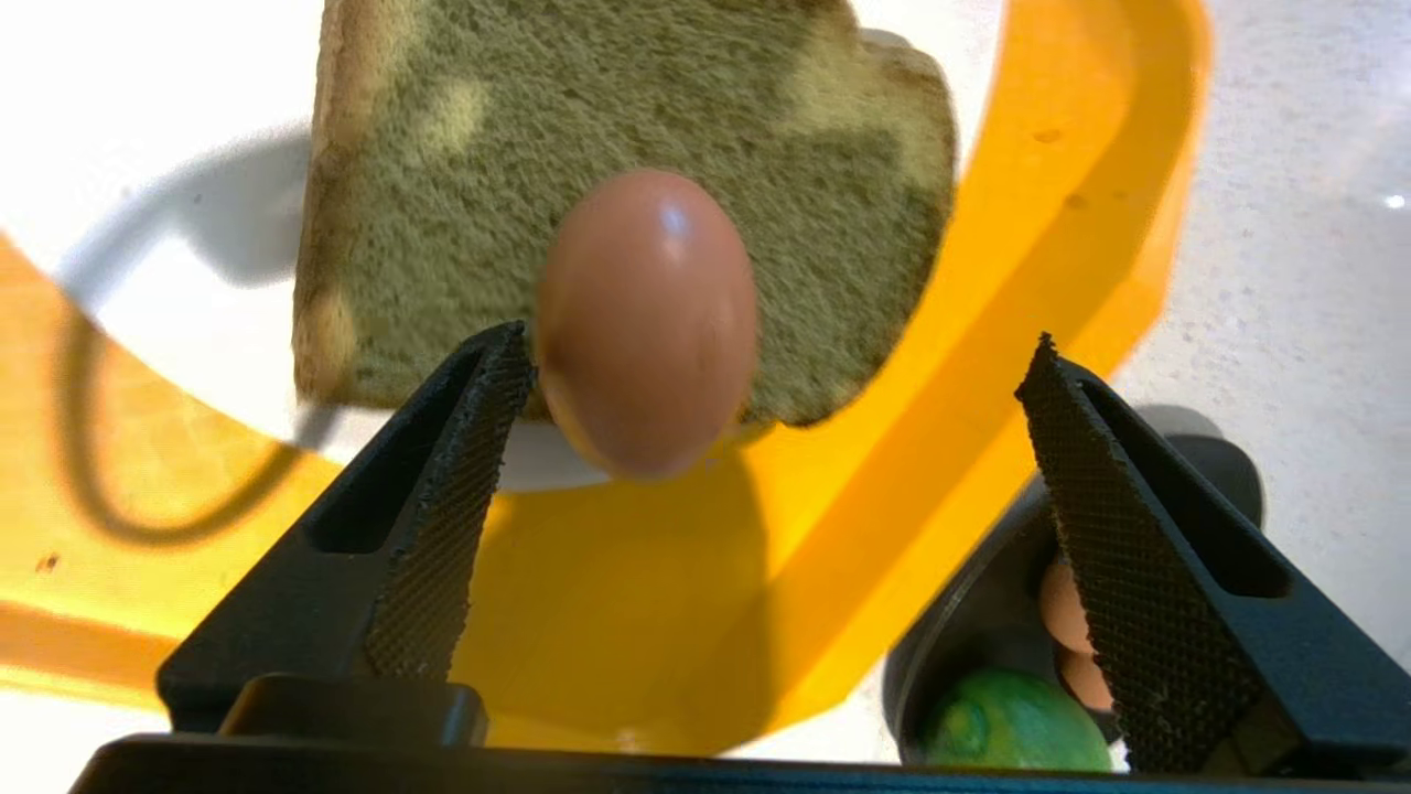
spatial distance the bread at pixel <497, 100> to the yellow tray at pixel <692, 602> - 165 millimetres.
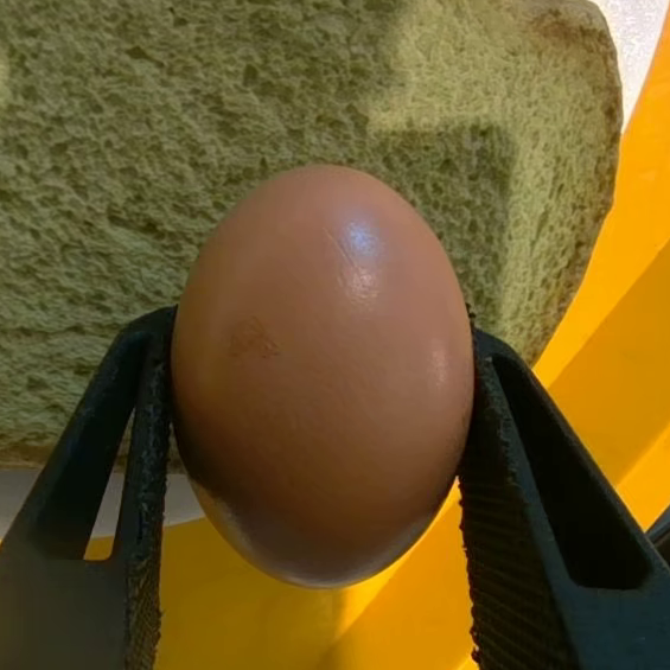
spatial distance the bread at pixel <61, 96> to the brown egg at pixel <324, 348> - 51 millimetres.
